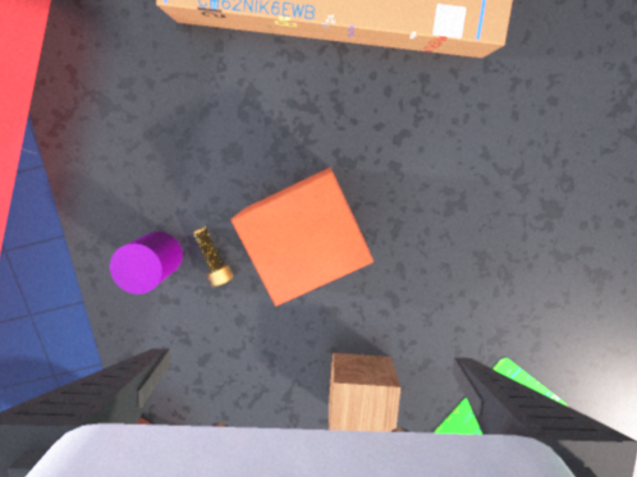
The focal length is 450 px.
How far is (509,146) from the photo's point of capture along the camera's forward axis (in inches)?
9.21

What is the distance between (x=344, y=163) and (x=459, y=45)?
77 millimetres

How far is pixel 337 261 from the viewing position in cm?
20.7

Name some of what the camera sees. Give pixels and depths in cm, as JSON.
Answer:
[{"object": "bolt", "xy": [212, 260], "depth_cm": 23.9}, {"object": "cylinder", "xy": [146, 262], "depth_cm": 21.6}, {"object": "block", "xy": [302, 237], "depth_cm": 20.5}]

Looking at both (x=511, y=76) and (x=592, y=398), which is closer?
(x=511, y=76)

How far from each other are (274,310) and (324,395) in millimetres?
60

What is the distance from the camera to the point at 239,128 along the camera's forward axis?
0.23 m

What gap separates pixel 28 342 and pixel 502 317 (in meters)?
0.27

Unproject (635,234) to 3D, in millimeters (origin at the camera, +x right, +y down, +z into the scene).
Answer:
(170, -2, 242)

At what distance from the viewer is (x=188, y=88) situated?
9.08 inches

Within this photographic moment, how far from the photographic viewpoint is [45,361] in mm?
263

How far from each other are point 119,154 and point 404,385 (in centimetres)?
20.3

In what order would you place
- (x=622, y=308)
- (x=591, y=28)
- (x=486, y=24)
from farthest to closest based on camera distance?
(x=622, y=308), (x=591, y=28), (x=486, y=24)

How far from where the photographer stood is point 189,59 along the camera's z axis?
0.747 ft

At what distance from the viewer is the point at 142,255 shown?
0.21 metres

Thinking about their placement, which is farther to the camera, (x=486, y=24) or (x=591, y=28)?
(x=591, y=28)

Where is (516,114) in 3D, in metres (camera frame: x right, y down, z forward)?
(0.101, -0.064, 0.231)

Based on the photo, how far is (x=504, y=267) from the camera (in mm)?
247
